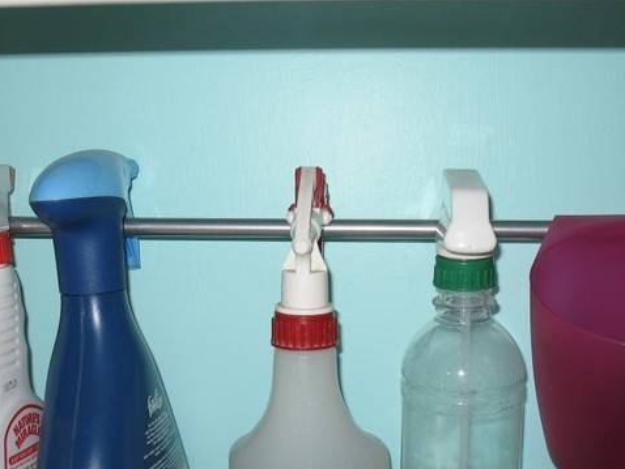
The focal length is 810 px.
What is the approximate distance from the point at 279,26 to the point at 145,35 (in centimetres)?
10

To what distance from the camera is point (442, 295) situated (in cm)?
59

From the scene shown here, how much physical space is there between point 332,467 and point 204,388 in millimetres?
138

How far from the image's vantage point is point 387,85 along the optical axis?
603 millimetres

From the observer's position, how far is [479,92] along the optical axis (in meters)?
0.60

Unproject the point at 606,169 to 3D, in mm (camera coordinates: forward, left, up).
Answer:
(603, -214, 48)

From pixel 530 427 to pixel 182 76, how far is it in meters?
0.38

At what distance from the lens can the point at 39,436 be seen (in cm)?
55

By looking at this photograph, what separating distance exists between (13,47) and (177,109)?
14 centimetres

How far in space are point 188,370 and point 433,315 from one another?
196 mm

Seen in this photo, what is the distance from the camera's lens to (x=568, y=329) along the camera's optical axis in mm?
506

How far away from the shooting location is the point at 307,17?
1.96 feet

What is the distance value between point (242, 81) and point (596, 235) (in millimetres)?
276

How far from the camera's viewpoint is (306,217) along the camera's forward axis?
53 cm

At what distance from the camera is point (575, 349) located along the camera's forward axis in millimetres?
508

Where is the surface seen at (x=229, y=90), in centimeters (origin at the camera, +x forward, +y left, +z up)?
(61, 6, 11)

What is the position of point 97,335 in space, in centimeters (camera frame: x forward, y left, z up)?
(54, 14, -7)

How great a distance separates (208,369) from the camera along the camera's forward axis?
64 centimetres
